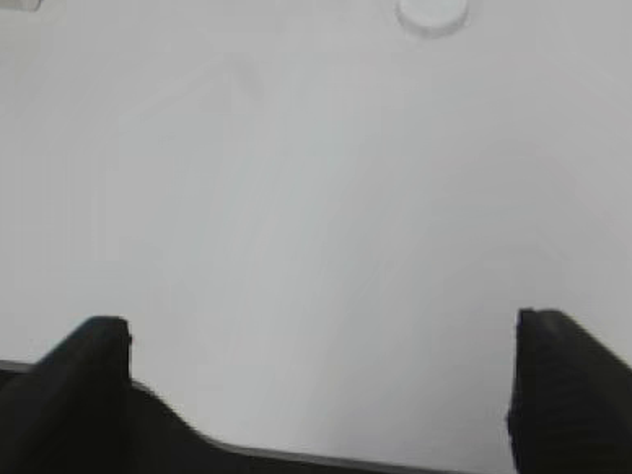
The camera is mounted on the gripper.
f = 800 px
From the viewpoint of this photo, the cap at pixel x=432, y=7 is 17in away.
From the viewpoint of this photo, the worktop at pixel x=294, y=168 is 16in away.
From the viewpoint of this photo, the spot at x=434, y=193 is 15in away.
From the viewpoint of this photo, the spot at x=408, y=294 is 15in away.
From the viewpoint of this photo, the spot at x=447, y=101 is 16in away.
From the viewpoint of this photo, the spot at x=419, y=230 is 15in away.
